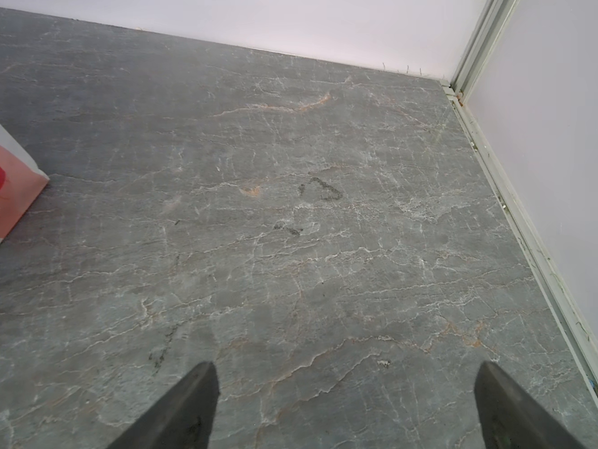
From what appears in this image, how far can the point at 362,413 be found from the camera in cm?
22.3

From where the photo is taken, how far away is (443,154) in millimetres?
402

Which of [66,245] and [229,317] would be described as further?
[66,245]

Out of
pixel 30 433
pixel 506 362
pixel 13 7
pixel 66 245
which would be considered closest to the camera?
pixel 30 433

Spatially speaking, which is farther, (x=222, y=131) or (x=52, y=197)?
(x=222, y=131)

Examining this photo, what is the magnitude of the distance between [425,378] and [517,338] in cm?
10.4

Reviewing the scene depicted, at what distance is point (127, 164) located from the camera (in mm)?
345

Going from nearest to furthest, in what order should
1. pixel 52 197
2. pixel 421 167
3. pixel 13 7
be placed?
1. pixel 52 197
2. pixel 421 167
3. pixel 13 7

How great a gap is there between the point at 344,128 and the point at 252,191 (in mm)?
167

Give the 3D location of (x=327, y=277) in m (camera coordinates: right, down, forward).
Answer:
(0.029, 0.046, 0.283)

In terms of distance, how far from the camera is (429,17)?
48.8 centimetres

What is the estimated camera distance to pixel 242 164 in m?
0.359

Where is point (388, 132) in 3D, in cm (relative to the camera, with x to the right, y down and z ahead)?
(13.2, -12.5, 42.0)

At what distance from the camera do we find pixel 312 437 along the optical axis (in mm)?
215

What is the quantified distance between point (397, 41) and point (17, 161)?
541mm

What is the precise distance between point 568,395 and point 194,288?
0.328 m

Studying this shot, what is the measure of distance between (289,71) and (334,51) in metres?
0.115

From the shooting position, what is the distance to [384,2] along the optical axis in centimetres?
47.6

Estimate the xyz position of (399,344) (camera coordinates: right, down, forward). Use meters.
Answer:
(0.087, 0.095, 0.252)

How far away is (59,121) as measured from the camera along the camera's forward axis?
374mm

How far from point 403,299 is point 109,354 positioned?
0.232 metres

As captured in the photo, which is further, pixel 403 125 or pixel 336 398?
pixel 403 125

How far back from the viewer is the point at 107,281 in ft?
0.888
